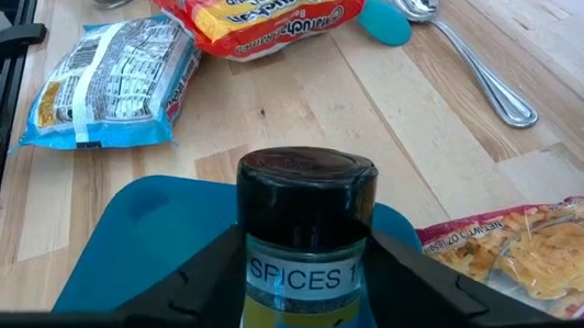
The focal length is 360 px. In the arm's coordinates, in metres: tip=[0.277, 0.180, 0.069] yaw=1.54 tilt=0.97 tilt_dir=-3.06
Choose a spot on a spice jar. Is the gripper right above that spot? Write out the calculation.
Spice jar: pixel (306, 229)
Going straight down, the gripper lands at: (308, 242)
Offset right in the image ≈ 0.001 m
Offset up in the image ≈ -0.006 m (measured in the arm's xy plane; from this camera angle, the point appears above the landing spot)
Image right, in the arm's axes = (cos(yaw), sin(yaw)) = (cos(1.54), sin(1.54)) = (0.031, 1.000)
Image up, in the arm's axes = (-sin(yaw), cos(yaw)) = (-1.000, 0.031)
Move = offset right × image right + offset up × image up = 0.001 × (0.031, 1.000) + (-0.006) × (-1.000, 0.031) = (0.006, 0.001) m
New position = tip + move = (0.277, 0.180) + (0.006, 0.001) = (0.283, 0.181) m
Distance to move = √(0.006² + 0.001²) = 0.006 m
Lined up (within 0.02 m)? 0.006 < 0.02, so yes
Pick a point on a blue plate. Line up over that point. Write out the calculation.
Blue plate: pixel (142, 229)
Going straight down, the gripper lands at: (308, 242)
Offset right in the image ≈ -0.104 m
Offset up in the image ≈ 0.050 m
Image right, in the arm's axes = (cos(yaw), sin(yaw)) = (cos(1.54), sin(1.54)) = (0.031, 1.000)
Image up, in the arm's axes = (-sin(yaw), cos(yaw)) = (-1.000, 0.031)
Move = offset right × image right + offset up × image up = -0.104 × (0.031, 1.000) + 0.050 × (-1.000, 0.031) = (-0.053, -0.102) m
New position = tip + move = (0.277, 0.180) + (-0.053, -0.102) = (0.224, 0.078) m
Distance to move = √((-0.053)² + (-0.102)²) = 0.115 m
Lined up to begin with (within 0.02 m)? 0.115 ≥ 0.02, so no
